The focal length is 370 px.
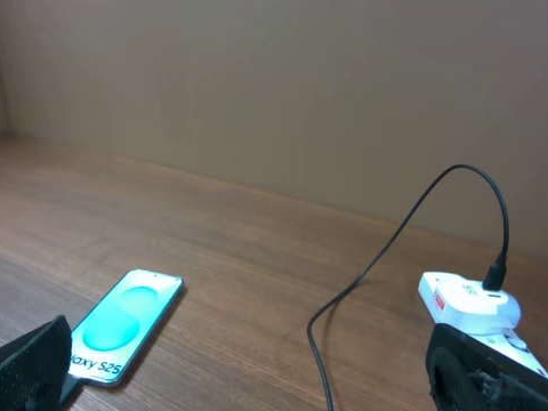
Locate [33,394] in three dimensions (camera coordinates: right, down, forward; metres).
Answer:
(-0.053, 0.042, 0.078)

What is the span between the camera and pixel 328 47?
0.566 meters

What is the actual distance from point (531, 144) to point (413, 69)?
0.185m

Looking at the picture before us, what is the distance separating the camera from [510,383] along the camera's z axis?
69 mm

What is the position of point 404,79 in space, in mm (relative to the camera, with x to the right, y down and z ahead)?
(187, -181, 543)

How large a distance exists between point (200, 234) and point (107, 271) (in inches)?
5.42

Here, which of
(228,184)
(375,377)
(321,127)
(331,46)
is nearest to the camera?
(375,377)

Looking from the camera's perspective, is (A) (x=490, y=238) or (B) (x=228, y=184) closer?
(A) (x=490, y=238)

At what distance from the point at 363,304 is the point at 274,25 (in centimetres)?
43.9

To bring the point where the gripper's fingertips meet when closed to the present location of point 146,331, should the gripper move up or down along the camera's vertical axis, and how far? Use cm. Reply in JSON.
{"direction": "down", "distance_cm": 8.0}

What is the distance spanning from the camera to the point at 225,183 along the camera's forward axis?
70.0 cm

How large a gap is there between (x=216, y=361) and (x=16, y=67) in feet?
2.955

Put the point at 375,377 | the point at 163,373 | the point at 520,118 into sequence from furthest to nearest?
1. the point at 520,118
2. the point at 375,377
3. the point at 163,373

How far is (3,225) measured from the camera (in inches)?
19.15

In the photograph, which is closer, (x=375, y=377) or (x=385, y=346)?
(x=375, y=377)

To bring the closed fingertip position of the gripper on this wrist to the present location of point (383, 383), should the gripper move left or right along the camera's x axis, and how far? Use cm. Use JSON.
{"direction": "right", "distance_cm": 9.8}

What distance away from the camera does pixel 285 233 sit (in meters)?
0.544

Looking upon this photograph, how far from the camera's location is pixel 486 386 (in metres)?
0.075

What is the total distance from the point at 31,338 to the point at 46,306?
34.0cm

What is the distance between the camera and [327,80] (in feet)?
1.915

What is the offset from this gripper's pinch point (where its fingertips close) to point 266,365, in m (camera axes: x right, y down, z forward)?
(0.000, 0.104, 0.226)

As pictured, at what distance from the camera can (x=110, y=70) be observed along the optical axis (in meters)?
0.738

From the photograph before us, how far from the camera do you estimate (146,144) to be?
76.8 centimetres

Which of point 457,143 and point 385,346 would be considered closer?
point 385,346

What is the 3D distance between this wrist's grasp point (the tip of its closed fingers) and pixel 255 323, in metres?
0.285

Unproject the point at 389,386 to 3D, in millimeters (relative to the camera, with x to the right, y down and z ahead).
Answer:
(96, 151, 315)

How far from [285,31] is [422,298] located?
1.423 ft
